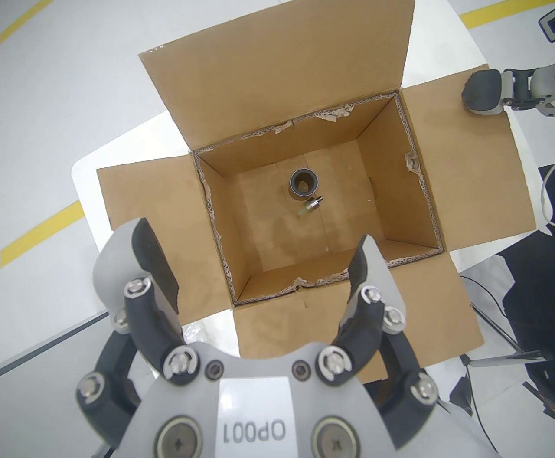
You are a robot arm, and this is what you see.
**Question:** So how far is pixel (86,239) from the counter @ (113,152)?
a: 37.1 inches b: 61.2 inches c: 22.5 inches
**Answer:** a

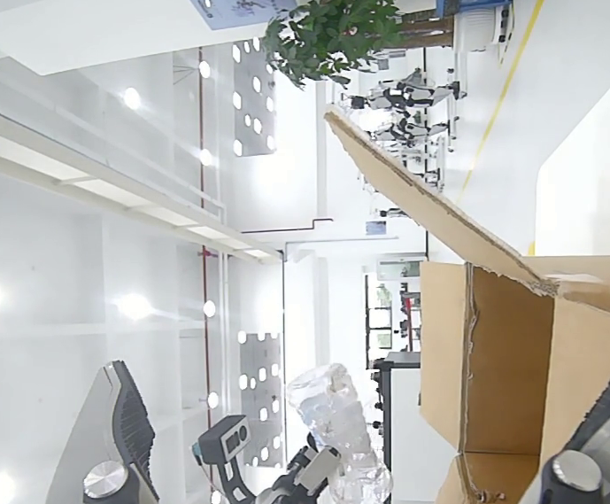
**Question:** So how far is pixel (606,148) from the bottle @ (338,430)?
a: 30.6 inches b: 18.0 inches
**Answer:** b

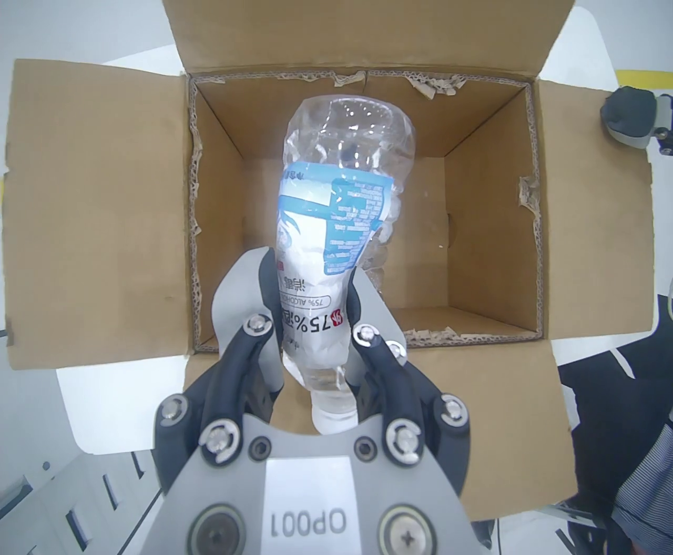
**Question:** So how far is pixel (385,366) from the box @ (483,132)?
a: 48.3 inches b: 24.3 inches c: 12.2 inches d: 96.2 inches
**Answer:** c

